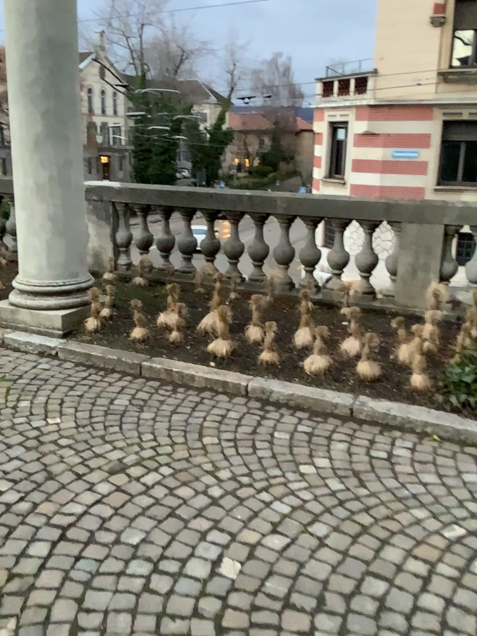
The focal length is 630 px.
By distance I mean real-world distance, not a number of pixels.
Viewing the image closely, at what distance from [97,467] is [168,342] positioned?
163cm

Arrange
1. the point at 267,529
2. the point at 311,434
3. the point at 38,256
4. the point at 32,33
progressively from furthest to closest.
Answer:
the point at 38,256, the point at 32,33, the point at 311,434, the point at 267,529

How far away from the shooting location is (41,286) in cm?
493

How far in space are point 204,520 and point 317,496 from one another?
0.55m

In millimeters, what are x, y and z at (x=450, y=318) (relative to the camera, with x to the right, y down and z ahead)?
(1519, 5, 4519)

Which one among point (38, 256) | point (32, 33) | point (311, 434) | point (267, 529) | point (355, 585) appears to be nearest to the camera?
point (355, 585)

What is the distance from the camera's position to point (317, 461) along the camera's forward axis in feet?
10.6

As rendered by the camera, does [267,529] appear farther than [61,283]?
No

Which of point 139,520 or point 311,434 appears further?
point 311,434

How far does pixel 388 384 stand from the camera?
393 cm

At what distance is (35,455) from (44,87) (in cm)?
278

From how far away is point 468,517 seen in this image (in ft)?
9.18

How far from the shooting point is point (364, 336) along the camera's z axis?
4.52 m

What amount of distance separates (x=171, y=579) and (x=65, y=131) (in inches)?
137

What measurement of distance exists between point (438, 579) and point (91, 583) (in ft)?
4.22

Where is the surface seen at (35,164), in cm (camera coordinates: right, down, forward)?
(-154, -116, 470)

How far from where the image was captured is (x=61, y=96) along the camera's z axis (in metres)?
4.58

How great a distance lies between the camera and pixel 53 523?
8.64 feet

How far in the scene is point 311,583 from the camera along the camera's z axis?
7.72 feet

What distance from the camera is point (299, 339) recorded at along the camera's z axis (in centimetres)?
457

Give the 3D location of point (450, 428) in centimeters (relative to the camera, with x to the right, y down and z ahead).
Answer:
(120, 62, 359)

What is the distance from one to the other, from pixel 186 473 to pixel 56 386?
1366mm

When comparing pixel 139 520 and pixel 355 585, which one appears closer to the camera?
pixel 355 585
